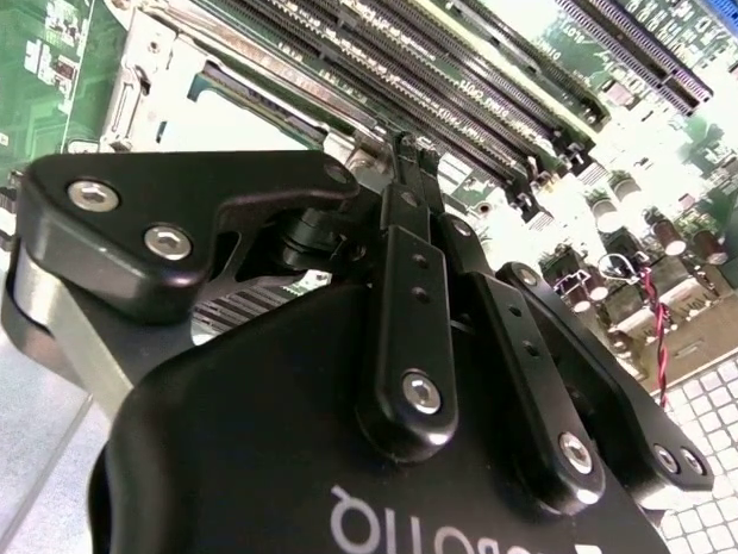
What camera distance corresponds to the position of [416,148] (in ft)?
0.485

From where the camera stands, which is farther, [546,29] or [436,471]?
[546,29]

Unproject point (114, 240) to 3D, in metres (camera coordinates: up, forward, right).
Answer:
(0.006, 0.070, -0.038)

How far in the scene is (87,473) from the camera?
0.159 metres

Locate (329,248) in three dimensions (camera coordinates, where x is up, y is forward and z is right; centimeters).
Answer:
(0.7, 11.6, -1.0)

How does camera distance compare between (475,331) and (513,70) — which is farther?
(513,70)

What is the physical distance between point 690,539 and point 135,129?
0.707 ft

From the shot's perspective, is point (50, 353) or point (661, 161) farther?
point (661, 161)

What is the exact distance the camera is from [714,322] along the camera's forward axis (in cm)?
16.2

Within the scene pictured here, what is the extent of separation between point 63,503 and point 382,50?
17.1 cm

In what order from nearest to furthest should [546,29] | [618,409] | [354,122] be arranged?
[618,409], [546,29], [354,122]

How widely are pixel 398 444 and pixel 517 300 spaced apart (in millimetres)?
53

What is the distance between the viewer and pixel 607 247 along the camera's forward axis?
0.171m

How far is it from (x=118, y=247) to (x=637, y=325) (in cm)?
17.6

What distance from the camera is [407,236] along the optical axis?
4.18 inches

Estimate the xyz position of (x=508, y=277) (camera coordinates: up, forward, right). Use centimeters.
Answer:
(0.0, 12.7, 3.8)

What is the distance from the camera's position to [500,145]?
147 millimetres

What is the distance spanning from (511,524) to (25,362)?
178mm

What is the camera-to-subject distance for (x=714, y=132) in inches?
5.61

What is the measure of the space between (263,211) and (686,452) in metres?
0.101

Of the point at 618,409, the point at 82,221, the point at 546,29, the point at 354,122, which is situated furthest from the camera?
the point at 354,122

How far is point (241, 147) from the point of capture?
0.148m

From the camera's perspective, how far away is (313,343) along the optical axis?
0.258ft
